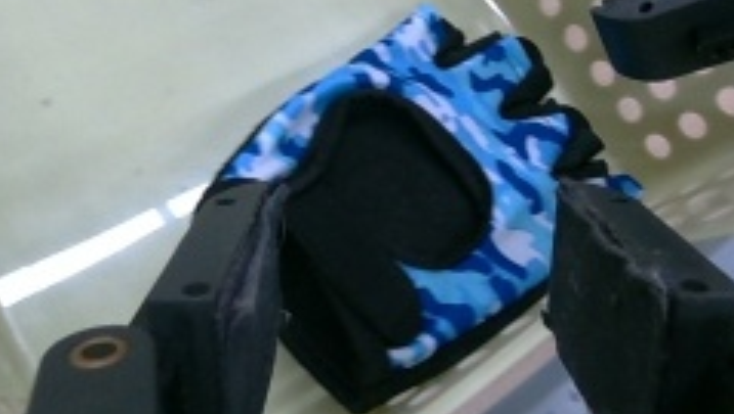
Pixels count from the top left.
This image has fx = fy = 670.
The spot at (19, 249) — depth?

In camera coordinates, the spot at (19, 249) has a depth of 7.0 inches.

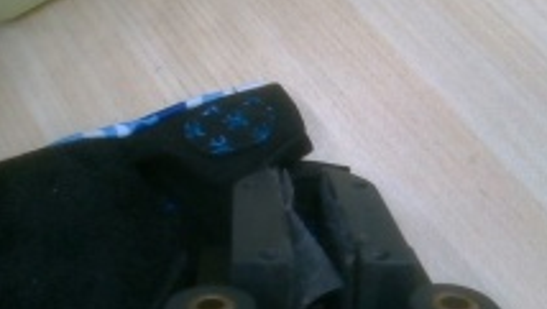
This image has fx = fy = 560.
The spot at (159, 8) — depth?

In camera coordinates, the spot at (159, 8) has a depth of 5.8 inches.

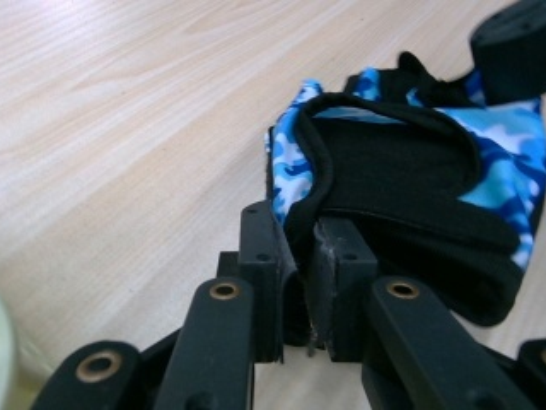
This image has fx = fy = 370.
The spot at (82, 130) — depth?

In camera coordinates, the spot at (82, 130) has a depth of 7.5 inches.

